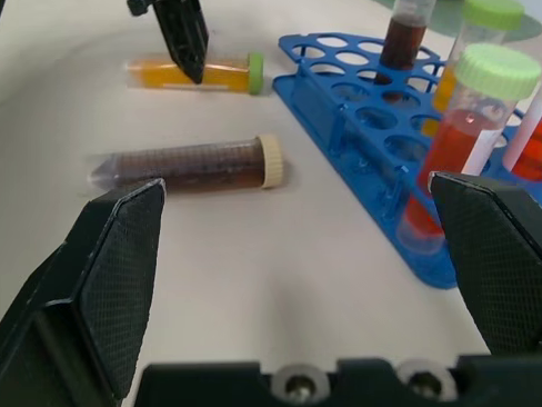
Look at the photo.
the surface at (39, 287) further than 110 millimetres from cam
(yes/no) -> no
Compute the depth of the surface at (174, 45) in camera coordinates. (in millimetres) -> 330 millimetres
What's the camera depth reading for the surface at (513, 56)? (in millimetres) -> 187 millimetres
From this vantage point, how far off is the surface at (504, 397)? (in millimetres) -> 47 millimetres
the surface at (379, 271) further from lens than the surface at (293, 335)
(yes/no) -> yes
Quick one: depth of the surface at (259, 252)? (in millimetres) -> 240 millimetres
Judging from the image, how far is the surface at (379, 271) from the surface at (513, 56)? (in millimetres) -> 123 millimetres
